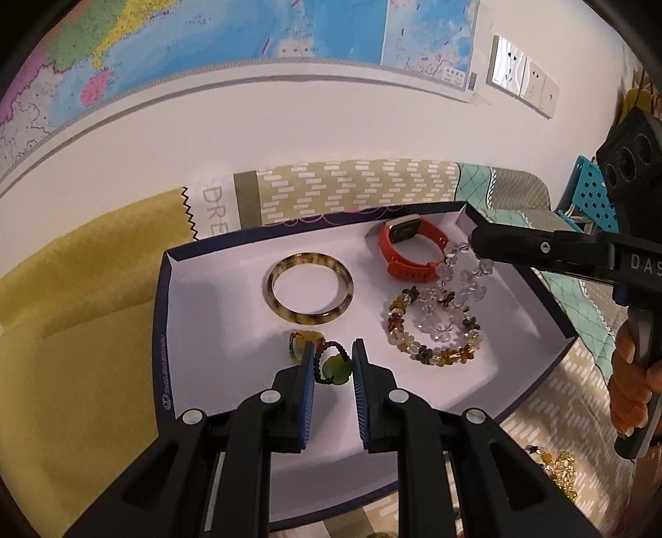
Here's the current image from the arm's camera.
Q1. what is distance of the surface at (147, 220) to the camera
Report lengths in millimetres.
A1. 191 mm

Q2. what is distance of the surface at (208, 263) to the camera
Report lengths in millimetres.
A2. 178 mm

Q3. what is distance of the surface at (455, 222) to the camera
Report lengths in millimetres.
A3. 254 mm

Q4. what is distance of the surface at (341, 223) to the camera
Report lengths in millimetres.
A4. 207 mm

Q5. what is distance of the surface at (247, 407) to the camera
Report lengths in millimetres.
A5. 72 mm

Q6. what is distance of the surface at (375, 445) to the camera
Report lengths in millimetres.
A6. 66 mm

